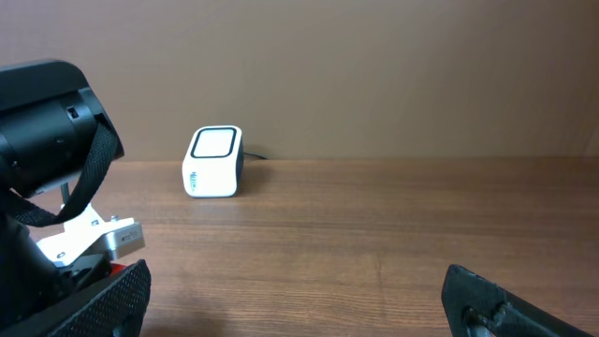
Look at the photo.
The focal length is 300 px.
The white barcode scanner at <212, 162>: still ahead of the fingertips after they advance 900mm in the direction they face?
no
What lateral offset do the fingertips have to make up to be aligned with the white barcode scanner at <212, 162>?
left 139mm
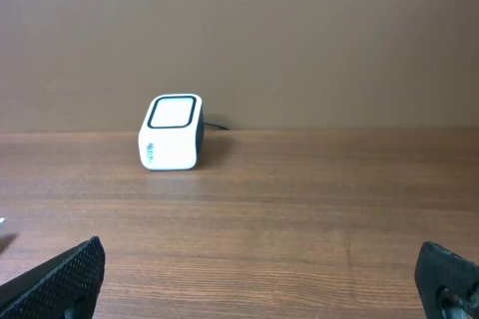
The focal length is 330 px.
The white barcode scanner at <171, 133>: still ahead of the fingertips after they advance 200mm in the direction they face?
yes
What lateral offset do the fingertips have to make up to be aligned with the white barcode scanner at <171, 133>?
left 139mm
